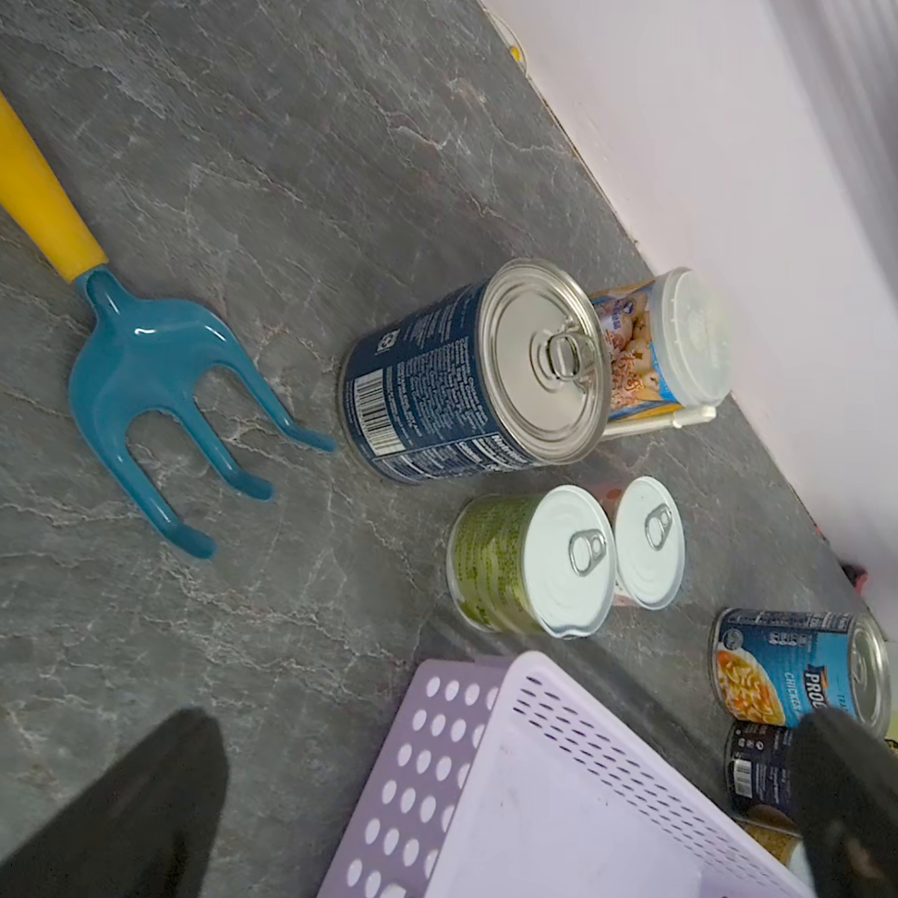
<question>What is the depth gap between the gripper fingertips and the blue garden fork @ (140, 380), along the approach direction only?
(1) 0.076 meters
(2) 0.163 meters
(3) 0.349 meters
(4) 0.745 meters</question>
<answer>(2)</answer>
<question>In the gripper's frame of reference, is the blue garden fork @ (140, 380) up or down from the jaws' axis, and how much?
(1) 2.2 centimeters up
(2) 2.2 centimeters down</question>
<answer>(2)</answer>
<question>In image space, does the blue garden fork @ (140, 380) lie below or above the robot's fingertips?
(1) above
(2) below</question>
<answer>(1)</answer>
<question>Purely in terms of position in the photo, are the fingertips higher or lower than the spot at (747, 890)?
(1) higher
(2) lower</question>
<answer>(1)</answer>
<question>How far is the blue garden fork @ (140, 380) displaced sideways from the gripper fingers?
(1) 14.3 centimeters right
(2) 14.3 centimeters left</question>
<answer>(2)</answer>
